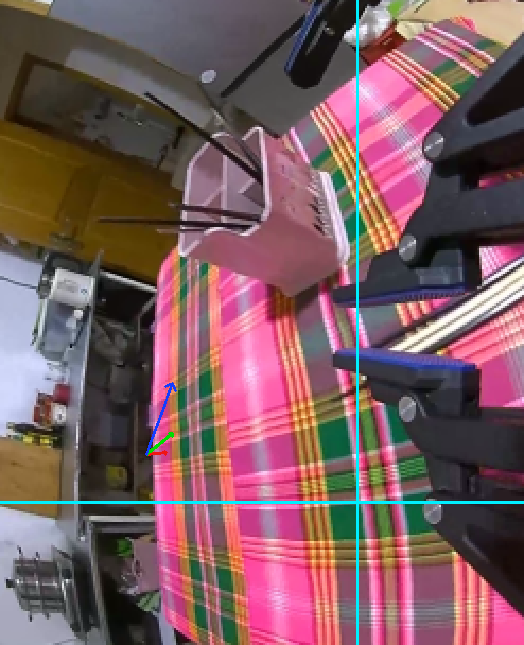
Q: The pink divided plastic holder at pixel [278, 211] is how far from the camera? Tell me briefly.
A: Approximately 27.9 cm.
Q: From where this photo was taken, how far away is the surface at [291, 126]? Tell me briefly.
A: About 119.8 cm from the camera.
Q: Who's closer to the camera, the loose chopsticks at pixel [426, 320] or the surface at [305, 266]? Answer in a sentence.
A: I'd say the loose chopsticks at pixel [426, 320].
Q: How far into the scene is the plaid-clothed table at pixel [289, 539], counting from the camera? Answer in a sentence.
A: I'd estimate 29.1 cm.
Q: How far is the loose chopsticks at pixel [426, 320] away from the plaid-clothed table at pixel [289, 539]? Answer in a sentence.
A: I get 24.9 cm.
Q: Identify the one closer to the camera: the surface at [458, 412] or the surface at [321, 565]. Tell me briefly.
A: Looks like the surface at [458, 412].
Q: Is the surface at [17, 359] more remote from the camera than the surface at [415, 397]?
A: Yes.
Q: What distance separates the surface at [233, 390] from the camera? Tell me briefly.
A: 41.9 cm, roughly.
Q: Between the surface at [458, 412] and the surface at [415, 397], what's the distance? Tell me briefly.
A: About 1.3 cm.
